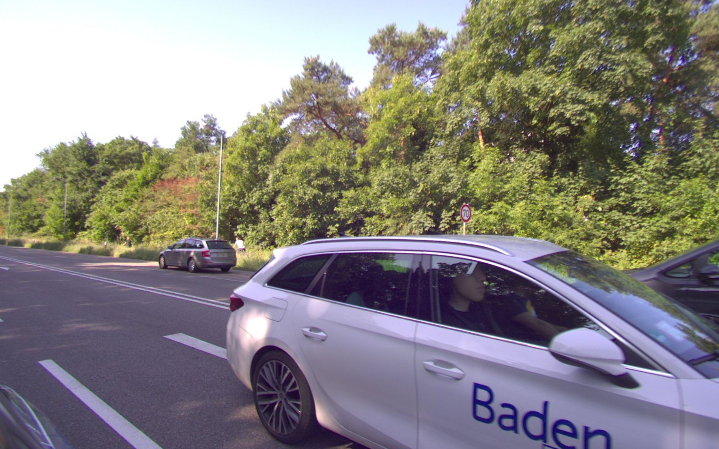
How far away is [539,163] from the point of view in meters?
17.1

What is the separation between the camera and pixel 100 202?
48049 mm

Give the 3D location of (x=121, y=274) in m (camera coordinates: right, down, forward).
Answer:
(-8.89, 1.83, 14.41)

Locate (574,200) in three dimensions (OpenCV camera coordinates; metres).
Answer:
(8.90, -0.99, 16.59)

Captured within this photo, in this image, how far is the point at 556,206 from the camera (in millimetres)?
15072

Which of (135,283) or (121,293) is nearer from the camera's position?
(121,293)

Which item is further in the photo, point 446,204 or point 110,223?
point 110,223

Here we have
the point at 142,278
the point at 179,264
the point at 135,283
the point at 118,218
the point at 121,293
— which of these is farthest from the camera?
the point at 118,218

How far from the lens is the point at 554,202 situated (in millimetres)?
15394

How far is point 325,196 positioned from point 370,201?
11.3 feet

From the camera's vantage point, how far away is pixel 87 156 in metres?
53.0

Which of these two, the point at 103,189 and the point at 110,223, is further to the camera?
the point at 103,189

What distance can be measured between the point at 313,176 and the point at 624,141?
52.5ft

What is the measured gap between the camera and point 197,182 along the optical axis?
33.3m

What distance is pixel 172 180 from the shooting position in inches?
1354

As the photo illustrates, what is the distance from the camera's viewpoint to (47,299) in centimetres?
875

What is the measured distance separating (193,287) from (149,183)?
115ft

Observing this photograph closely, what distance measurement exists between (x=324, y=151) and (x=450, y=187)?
39.0 ft

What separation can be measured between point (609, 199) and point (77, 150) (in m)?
61.2

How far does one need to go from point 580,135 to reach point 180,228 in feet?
93.0

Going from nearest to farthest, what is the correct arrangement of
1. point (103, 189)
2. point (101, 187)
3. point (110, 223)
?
point (110, 223) < point (103, 189) < point (101, 187)

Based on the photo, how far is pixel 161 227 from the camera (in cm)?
3302

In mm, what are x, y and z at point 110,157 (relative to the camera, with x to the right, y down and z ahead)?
(-35412, -9311, 54937)
